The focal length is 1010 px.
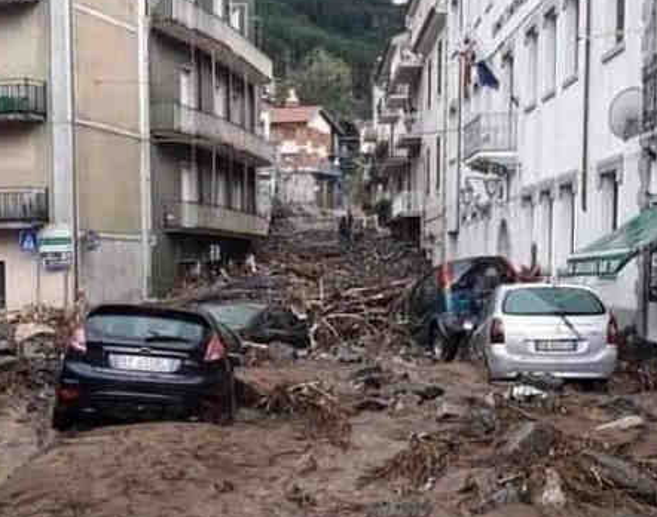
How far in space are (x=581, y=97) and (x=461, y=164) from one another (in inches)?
585

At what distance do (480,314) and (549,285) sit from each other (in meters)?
3.05

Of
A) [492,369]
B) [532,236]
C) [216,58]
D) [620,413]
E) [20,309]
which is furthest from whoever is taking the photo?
[216,58]

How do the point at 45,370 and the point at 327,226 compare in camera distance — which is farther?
the point at 327,226

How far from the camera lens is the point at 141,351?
10514 millimetres

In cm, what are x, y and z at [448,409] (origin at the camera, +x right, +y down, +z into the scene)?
(145, 182, 1237)

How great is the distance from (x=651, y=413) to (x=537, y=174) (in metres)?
11.9

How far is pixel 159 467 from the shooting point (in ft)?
29.0

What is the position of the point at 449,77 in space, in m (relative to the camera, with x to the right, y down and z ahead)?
(4.61, -6.88, 38.15)

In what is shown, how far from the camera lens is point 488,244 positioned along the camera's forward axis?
29.6 m

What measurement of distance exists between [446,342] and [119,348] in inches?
384

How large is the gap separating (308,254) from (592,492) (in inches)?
1512

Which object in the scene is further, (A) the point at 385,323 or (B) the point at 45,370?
(A) the point at 385,323

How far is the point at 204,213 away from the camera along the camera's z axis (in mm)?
40122

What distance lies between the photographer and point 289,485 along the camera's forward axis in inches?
339

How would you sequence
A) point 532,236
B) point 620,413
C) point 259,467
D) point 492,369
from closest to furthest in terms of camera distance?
point 259,467, point 620,413, point 492,369, point 532,236

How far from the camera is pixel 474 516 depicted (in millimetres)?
7239

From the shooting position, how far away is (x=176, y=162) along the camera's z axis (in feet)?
127

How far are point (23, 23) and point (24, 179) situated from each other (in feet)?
16.5

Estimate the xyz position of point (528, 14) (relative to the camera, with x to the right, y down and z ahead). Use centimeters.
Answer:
(487, -595, 2427)

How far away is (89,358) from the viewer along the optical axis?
10.5 meters

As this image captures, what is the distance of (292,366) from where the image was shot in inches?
705

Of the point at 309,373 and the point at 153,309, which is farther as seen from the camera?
the point at 309,373
